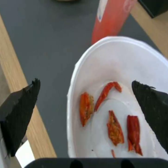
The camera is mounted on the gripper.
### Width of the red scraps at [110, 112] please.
2.7 centimetres

